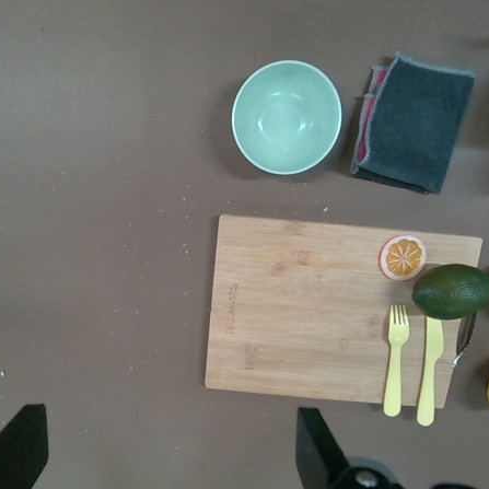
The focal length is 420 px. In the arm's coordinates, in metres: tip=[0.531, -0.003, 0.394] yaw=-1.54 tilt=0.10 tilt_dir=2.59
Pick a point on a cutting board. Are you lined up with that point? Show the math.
Cutting board: pixel (333, 310)
Going straight down, the gripper lands at: (208, 250)
Offset right in the image ≈ 0.160 m
Offset up in the image ≈ -0.077 m
Image right, in the arm's axes = (cos(yaw), sin(yaw)) = (cos(-1.54), sin(-1.54)) = (0.031, -1.000)
Image up, in the arm's axes = (-sin(yaw), cos(yaw)) = (1.000, 0.031)
Move = offset right * image right + offset up * image up = 0.160 * (0.031, -1.000) + (-0.077) * (1.000, 0.031) = (-0.072, -0.162) m
Target = tip + move = (0.531, -0.003) + (-0.072, -0.162) = (0.459, -0.165) m
Length of the move = sqrt((-0.072)^2 + (-0.162)^2) = 0.177 m
Lined up (within 0.02 m)? 0.177 >= 0.02, so no
